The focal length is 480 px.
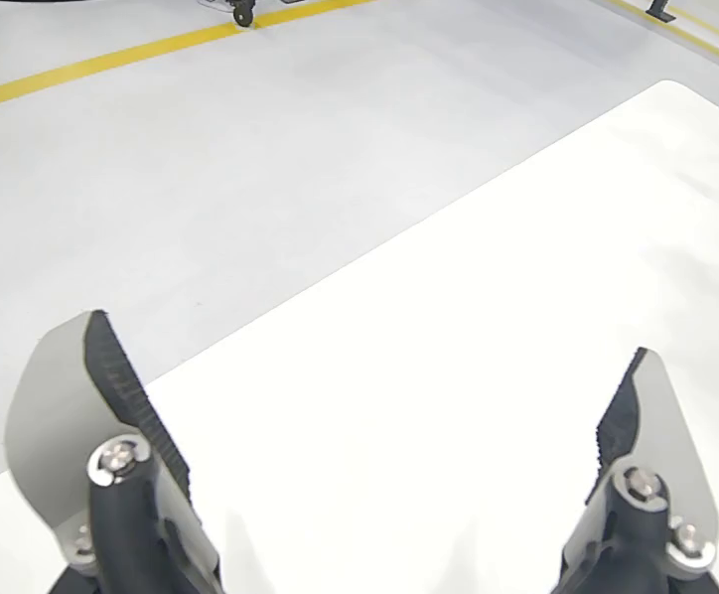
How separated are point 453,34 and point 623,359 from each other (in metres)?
2.114

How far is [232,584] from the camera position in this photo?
0.698 feet

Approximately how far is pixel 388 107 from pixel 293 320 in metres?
1.499

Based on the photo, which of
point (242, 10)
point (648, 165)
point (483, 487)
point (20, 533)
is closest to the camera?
point (20, 533)

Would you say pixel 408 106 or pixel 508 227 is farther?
pixel 408 106

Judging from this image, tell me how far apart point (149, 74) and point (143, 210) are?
65.2 centimetres

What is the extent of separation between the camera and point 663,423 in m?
0.096

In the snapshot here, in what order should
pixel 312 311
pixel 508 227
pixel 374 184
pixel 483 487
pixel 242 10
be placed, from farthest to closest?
1. pixel 242 10
2. pixel 374 184
3. pixel 508 227
4. pixel 312 311
5. pixel 483 487

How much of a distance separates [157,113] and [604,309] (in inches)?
58.36

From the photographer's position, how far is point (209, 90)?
158.9 cm

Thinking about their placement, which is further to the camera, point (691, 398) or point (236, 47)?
point (236, 47)

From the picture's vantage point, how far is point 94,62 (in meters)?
1.624

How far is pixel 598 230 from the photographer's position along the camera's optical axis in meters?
0.422

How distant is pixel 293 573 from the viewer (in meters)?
0.220

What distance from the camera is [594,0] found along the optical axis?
8.633 ft

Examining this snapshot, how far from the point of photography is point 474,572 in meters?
0.232

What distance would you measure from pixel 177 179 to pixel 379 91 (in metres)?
0.794

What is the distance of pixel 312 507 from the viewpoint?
24.2 cm

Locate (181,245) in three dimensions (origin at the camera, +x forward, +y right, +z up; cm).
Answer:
(117.1, -42.6, 12.1)

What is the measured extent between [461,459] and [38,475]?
0.231 m

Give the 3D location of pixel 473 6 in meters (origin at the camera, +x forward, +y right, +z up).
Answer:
(2.310, 0.545, 1.392)

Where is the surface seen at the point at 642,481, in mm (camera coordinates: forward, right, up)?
(81, 52, -34)

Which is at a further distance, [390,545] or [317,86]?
[317,86]
